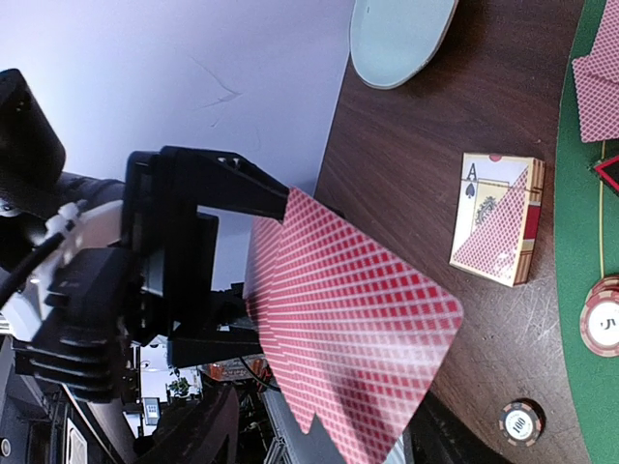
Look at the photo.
the smaller chip at column 520, row 422 offset from the gripper tips along pointing direction (mm) ... 49
the red-backed card at column 362, row 329 L/R of the jaws ... right
the red-backed card at column 362, row 329 distance along gripper axis (mm) ... 8
end effector centering move for the smaller chip at column 520, row 422 (mm; use signs: + is right and down) ... (156, 123)
